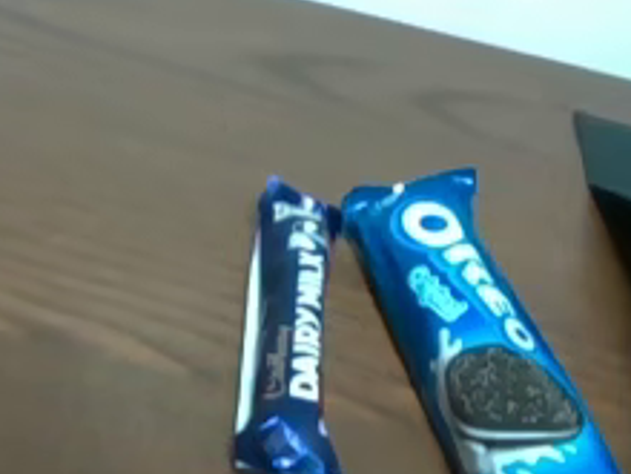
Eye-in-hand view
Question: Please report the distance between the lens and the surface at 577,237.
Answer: The surface at 577,237 sits about 45.9cm away.

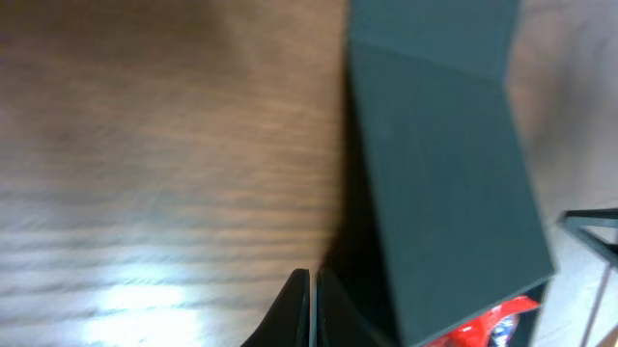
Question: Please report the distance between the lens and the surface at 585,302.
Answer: The surface at 585,302 sits about 71.9cm away.

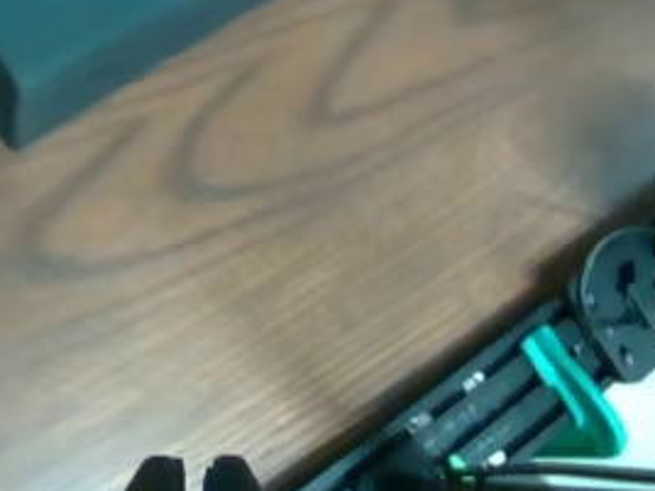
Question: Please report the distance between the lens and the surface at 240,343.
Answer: The surface at 240,343 sits about 42.3cm away.

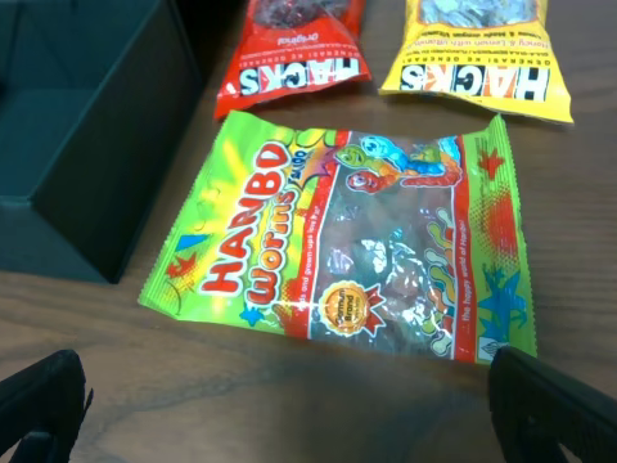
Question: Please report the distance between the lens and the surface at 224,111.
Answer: The surface at 224,111 sits about 29.6cm away.

